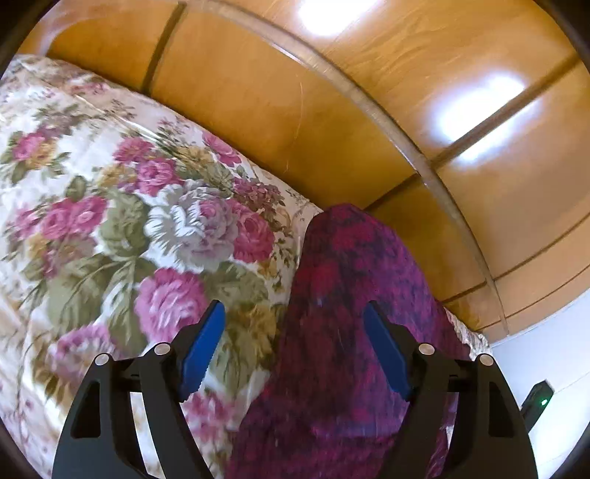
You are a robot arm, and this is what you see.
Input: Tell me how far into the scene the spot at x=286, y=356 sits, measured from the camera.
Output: Its depth is about 130 mm.
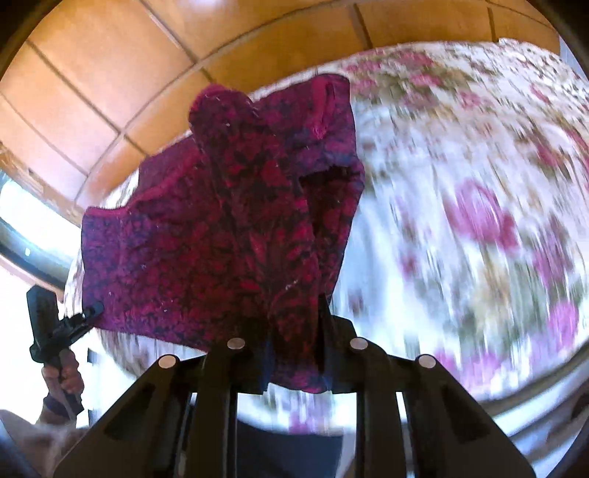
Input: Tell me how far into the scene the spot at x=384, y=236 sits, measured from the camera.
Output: Its depth is about 160 mm.
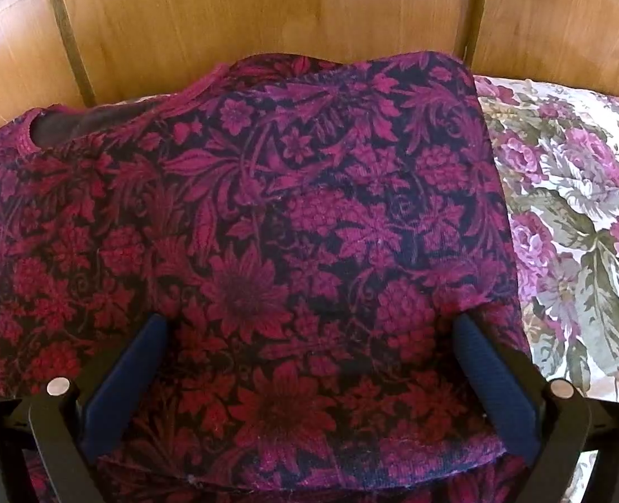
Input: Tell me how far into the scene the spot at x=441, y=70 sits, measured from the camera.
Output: Its depth is about 115 mm.
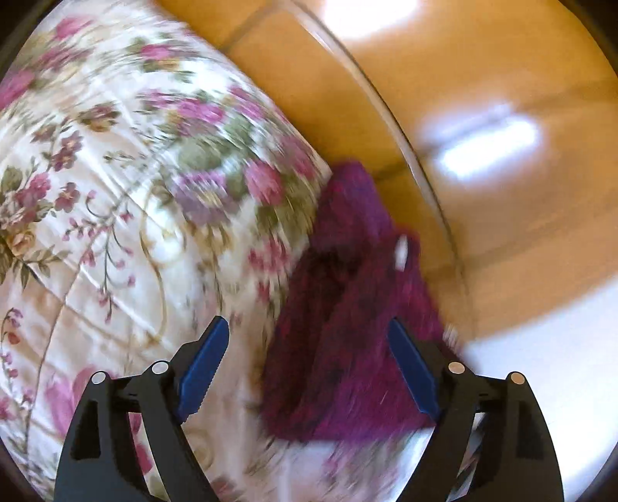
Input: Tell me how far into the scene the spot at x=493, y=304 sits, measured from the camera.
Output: Its depth is about 700 mm.
